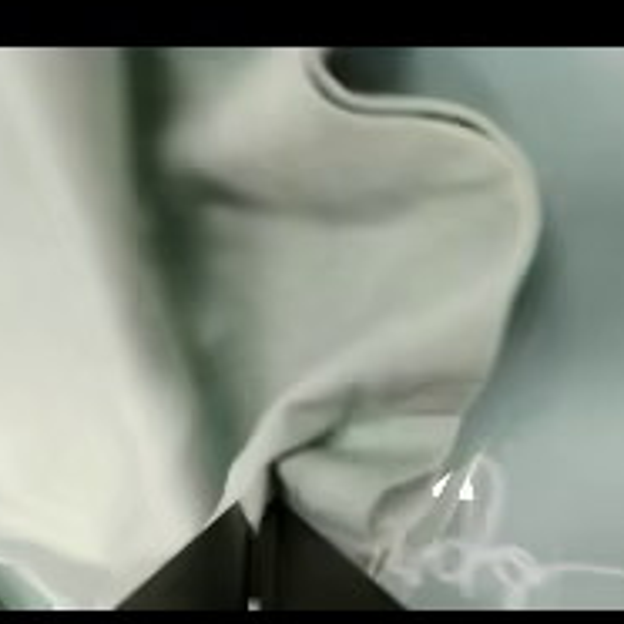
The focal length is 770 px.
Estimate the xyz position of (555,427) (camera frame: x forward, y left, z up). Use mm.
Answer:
(179, -55, -27)

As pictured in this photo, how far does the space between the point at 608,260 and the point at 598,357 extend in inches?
0.87

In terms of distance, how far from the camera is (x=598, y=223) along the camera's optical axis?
6.04 inches

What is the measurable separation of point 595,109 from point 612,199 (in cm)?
1.7

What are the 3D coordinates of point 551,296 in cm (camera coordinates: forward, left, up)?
(16.6, -5.0, 0.3)

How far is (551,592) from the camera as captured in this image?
19.8 cm

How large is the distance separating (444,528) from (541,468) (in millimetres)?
35

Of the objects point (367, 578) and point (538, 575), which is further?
point (538, 575)

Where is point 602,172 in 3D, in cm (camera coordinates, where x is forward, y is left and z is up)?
(14.9, -5.3, 2.5)

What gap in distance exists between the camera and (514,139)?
15.5 centimetres

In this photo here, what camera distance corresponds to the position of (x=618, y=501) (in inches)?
6.97

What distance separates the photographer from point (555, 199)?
15.6cm

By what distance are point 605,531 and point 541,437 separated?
27 mm

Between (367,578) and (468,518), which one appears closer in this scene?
(367,578)

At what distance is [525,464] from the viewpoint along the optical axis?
0.19 meters

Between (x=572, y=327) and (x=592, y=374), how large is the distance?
11 mm

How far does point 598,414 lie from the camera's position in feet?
0.56

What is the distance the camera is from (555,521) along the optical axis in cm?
18.9

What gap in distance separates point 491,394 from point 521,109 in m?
0.07

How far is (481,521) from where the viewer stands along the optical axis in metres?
0.20
